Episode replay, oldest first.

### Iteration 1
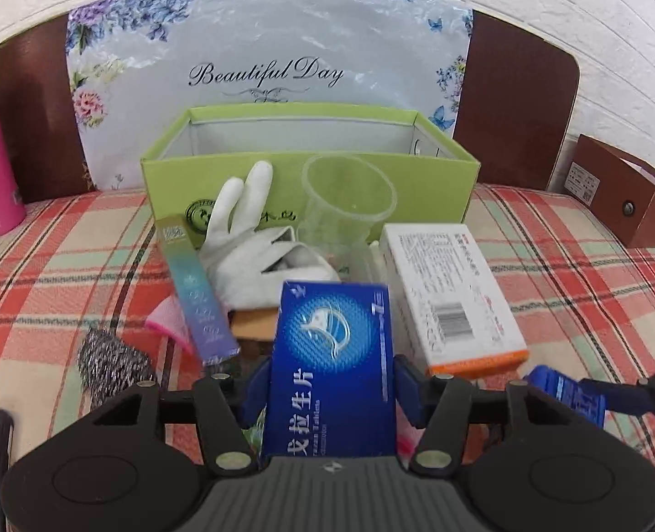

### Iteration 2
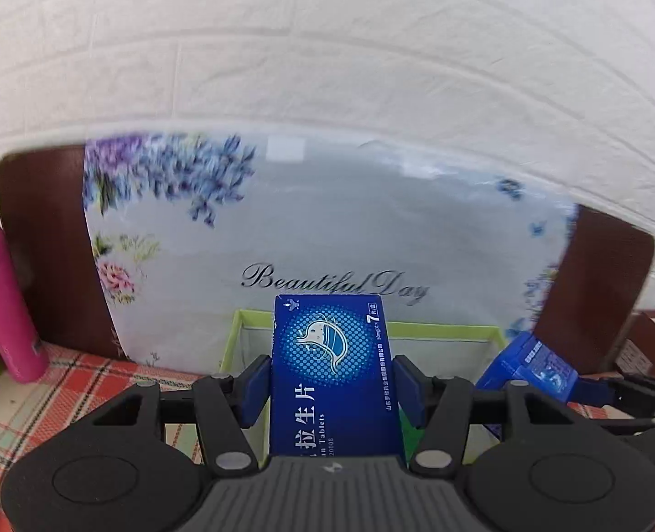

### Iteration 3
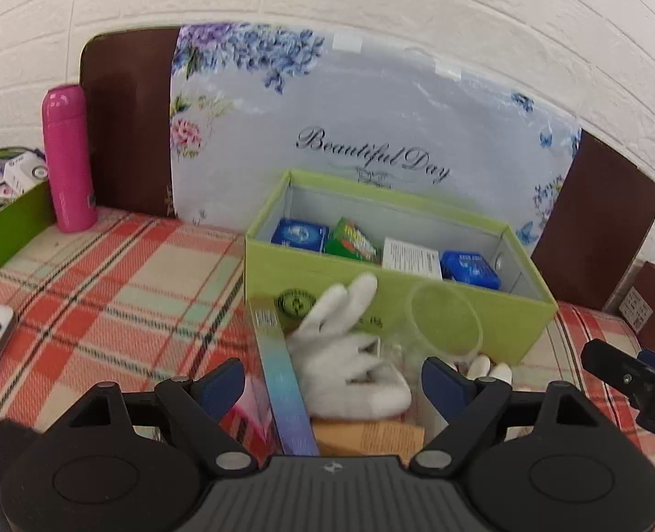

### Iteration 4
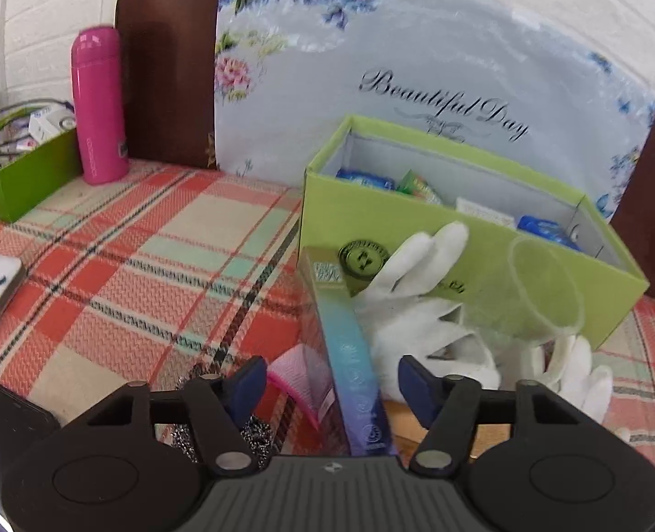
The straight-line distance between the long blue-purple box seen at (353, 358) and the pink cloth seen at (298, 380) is 4 cm.
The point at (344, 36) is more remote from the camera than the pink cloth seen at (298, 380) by 8 cm.
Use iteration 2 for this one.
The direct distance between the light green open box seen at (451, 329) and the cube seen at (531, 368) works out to 17 cm.
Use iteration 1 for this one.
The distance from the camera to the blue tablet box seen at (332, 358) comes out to 14 cm.
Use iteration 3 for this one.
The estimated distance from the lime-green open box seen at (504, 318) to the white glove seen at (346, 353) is 14 cm.
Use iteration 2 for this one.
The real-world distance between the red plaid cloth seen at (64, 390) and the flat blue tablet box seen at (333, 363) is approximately 35 cm.
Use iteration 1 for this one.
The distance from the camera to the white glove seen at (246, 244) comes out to 24 cm.
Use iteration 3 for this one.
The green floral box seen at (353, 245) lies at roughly 34 cm from the camera.
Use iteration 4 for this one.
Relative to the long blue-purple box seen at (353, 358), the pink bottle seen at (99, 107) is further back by 13 cm.
